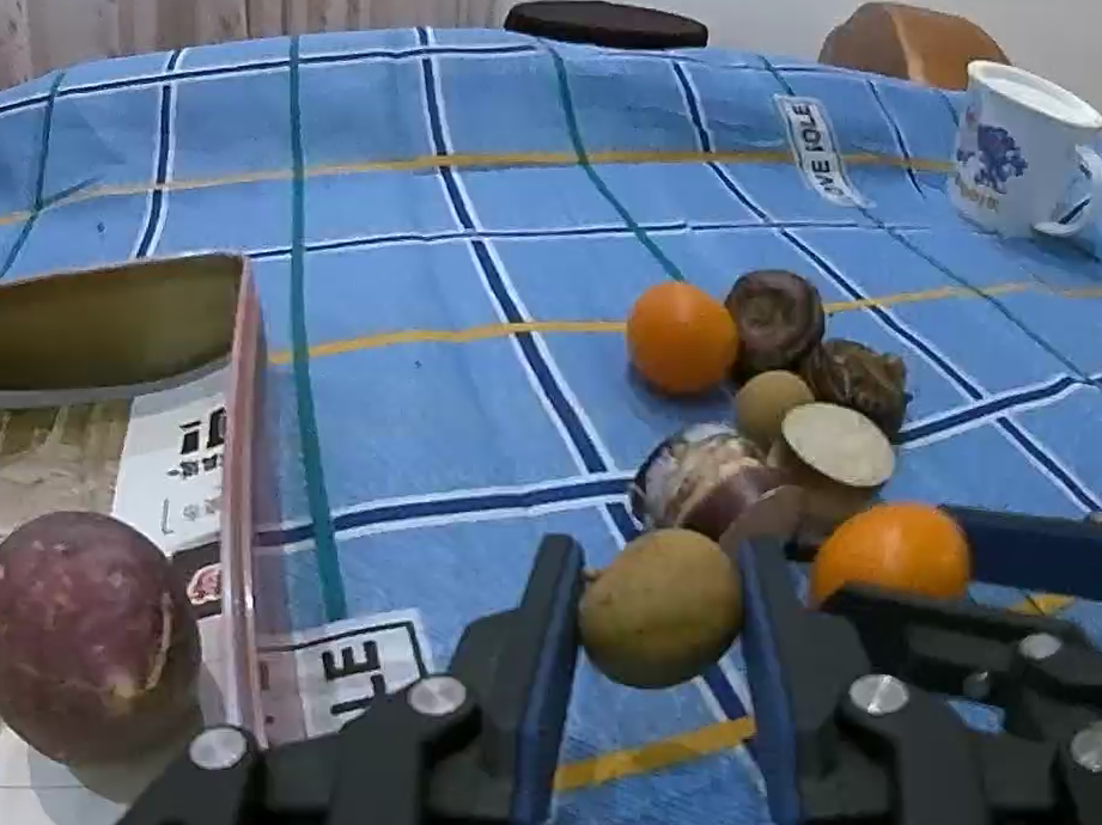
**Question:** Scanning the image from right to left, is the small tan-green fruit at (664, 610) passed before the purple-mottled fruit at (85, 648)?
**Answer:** yes

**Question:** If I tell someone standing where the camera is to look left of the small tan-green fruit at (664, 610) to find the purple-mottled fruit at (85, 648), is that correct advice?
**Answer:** yes

